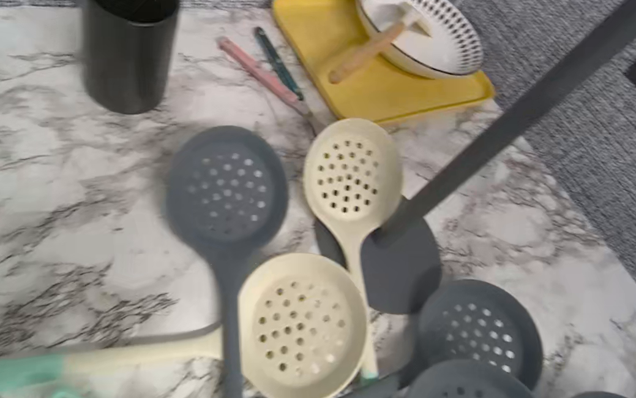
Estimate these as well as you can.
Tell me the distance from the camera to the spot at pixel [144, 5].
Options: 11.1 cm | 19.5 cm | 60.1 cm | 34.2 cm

34.2 cm

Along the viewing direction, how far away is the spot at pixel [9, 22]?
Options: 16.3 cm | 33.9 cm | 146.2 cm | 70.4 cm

33.9 cm

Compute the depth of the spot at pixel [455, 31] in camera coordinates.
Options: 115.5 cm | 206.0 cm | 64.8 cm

64.8 cm

